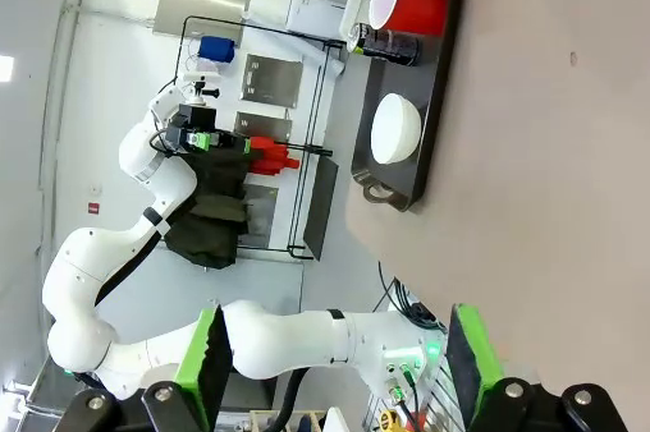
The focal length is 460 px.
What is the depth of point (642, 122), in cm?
33.0
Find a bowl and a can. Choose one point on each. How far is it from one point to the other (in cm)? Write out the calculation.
Bowl: at (397, 122), depth ≈ 68.0 cm
Can: at (385, 45), depth ≈ 72.0 cm
Offset across the image ≈ 13.2 cm
Depth offset = 72.0 - 68.0 = 4.0 cm
Distance = √(offset across the image² + depth offset²) = √(13.2² + 4.0²) = 13.8 cm
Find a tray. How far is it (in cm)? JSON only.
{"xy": [397, 183], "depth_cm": 78.5}
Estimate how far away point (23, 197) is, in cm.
320.3
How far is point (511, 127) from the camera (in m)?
0.51
